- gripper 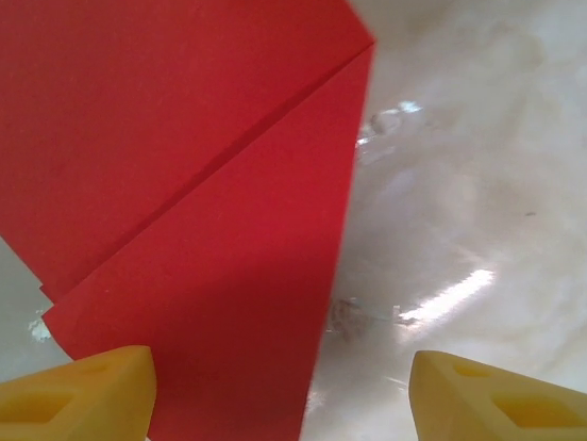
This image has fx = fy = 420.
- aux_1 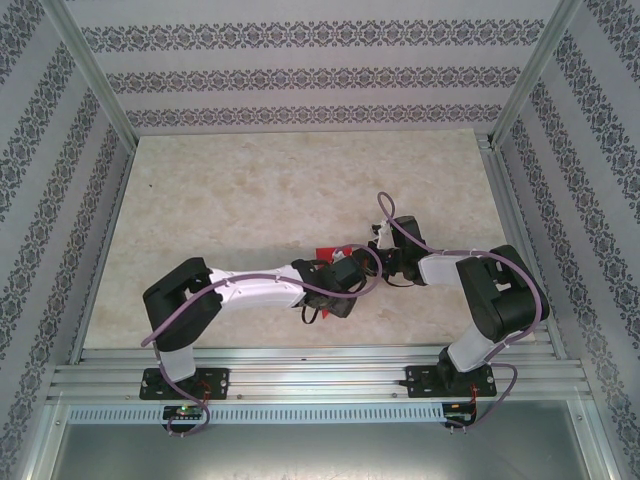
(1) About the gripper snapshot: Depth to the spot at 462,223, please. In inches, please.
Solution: Close to 4.9 inches.
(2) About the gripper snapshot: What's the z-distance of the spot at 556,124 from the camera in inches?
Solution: 4.9 inches.
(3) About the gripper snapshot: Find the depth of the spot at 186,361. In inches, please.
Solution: It's roughly 4.0 inches from the lens.
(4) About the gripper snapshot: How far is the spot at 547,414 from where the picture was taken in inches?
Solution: Roughly 2.8 inches from the viewpoint.
